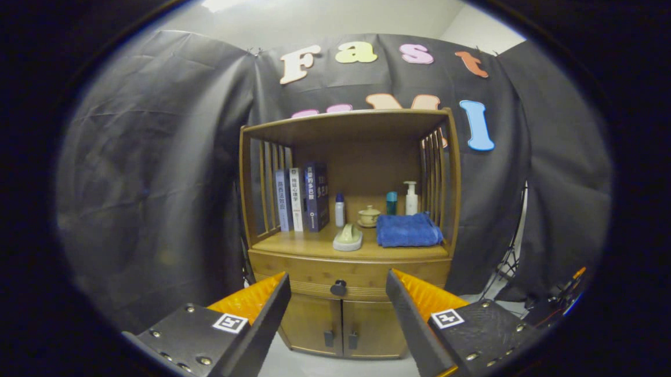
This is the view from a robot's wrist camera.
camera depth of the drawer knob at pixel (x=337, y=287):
0.381 meters.
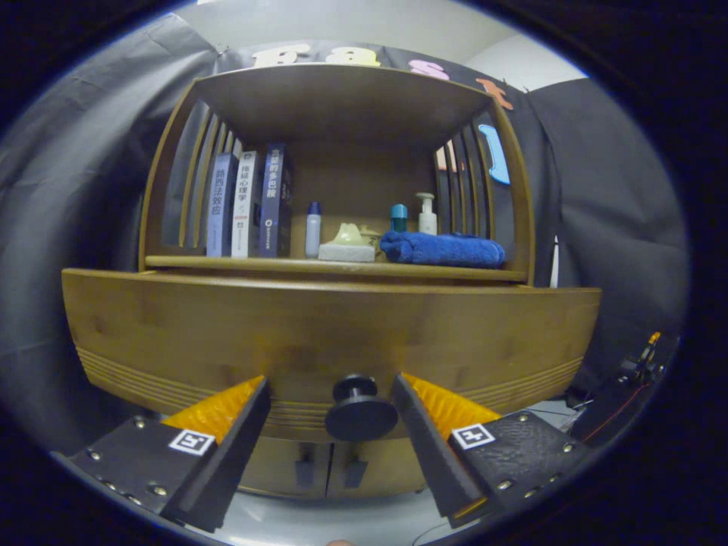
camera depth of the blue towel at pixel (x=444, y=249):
0.342 meters.
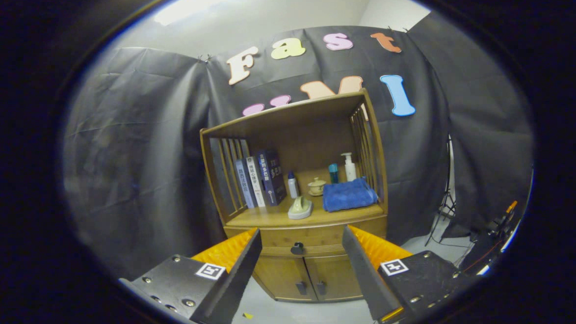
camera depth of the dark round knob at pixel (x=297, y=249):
0.401 meters.
